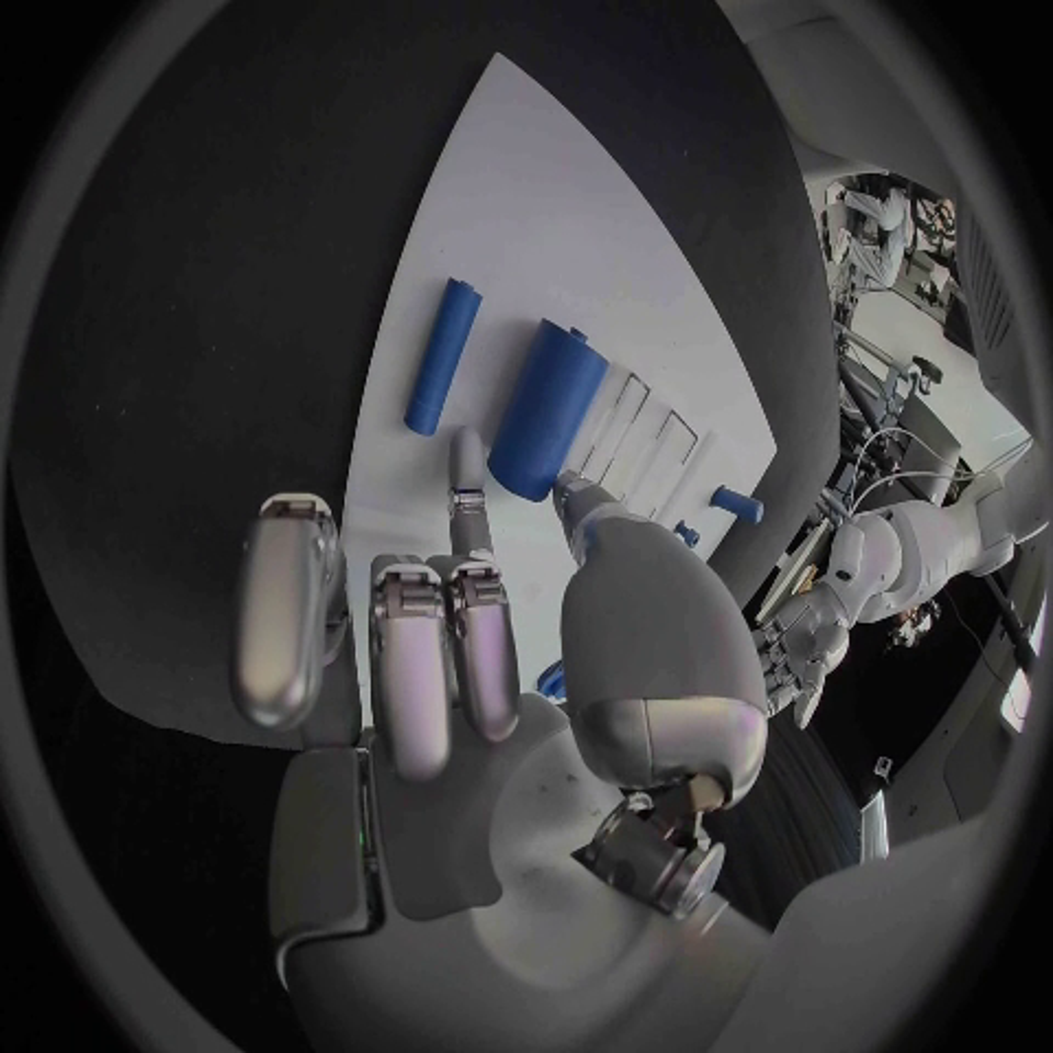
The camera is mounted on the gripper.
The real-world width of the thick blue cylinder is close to 2.9 cm.
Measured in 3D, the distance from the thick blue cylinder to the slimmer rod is 4.3 cm.
